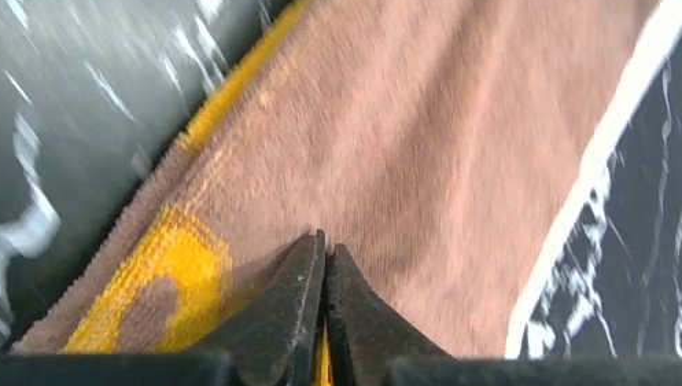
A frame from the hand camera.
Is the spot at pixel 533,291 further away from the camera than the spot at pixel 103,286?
yes
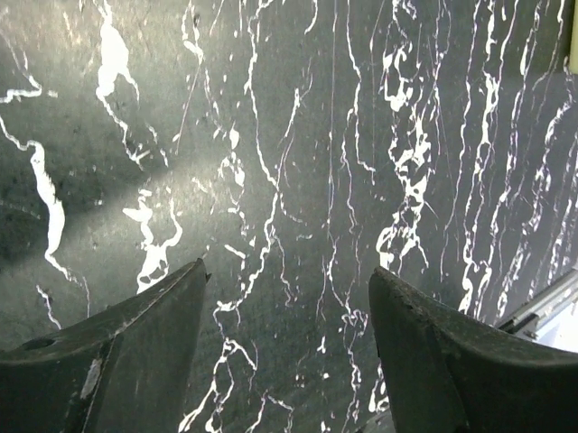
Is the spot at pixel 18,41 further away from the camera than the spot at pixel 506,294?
no
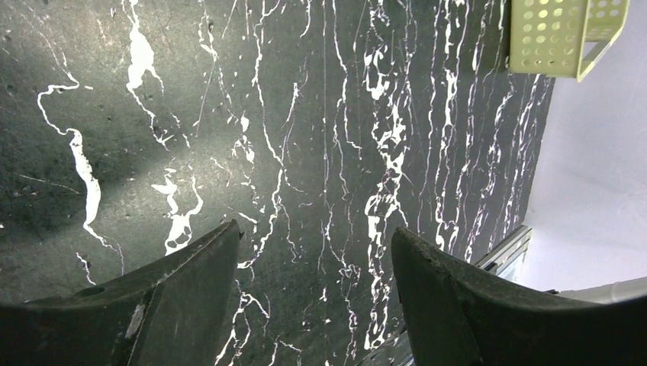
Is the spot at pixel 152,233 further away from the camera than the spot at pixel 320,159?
no
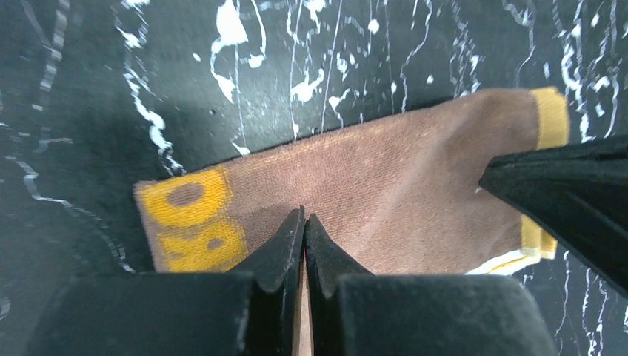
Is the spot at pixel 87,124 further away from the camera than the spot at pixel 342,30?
no
